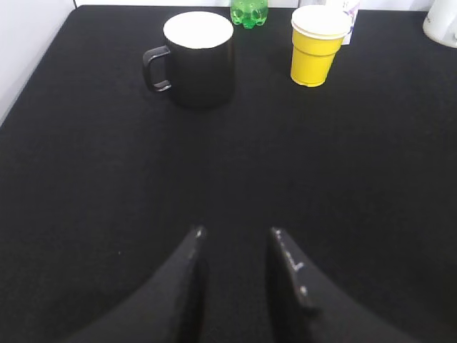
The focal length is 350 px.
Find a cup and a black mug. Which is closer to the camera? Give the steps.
Cup: pixel (321, 26), depth ~ 41.6 cm
Black mug: pixel (197, 50), depth ~ 37.2 cm
Compare the depths: 37.2 < 41.6
Closer to the camera: black mug
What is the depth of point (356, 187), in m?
0.35
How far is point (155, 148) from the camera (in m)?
0.38
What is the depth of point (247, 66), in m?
0.48
